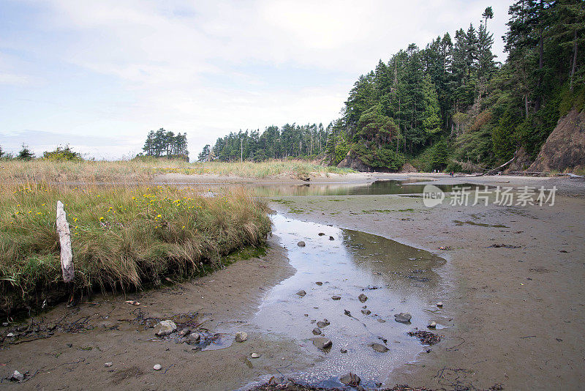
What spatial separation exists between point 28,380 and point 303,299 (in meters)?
3.08

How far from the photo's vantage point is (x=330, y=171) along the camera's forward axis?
3859 centimetres

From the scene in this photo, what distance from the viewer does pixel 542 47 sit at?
105 ft

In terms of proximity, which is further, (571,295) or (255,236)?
(255,236)

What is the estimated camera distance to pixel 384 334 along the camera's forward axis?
3.36 metres

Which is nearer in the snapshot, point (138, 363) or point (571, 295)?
point (138, 363)

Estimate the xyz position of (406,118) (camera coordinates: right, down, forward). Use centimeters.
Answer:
(2551, -1714, 6531)

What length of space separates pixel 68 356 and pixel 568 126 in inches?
1421

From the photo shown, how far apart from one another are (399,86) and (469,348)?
6913cm

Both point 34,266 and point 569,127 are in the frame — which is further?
point 569,127

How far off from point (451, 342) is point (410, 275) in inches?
84.4

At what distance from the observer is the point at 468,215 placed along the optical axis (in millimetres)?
10328

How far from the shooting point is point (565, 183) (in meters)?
17.9

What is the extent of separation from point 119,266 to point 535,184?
24.3 m

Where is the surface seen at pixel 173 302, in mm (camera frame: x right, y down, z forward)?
(-1636, 1475, 4008)

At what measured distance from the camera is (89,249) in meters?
3.93

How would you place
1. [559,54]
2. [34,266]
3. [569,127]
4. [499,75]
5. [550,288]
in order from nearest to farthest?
[34,266]
[550,288]
[569,127]
[559,54]
[499,75]

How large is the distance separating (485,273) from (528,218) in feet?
19.5

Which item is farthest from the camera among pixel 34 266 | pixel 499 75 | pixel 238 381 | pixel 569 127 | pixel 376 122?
pixel 376 122

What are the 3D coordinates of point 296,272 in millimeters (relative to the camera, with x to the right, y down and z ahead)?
(77, 1475, 5566)

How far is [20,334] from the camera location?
3096mm

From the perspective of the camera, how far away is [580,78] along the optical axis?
25.4m

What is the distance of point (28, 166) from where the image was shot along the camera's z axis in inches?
754
